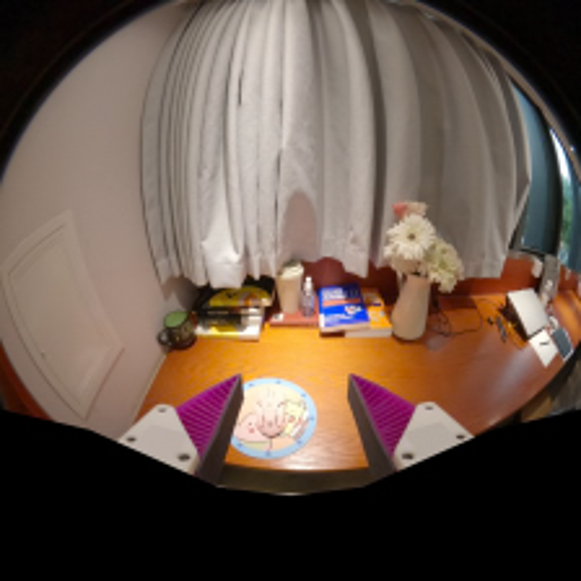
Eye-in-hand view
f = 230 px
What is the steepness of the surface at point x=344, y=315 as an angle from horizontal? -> about 6°
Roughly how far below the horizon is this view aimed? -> about 33°
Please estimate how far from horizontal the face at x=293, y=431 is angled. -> about 2°
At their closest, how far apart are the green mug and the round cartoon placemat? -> about 9.3 in
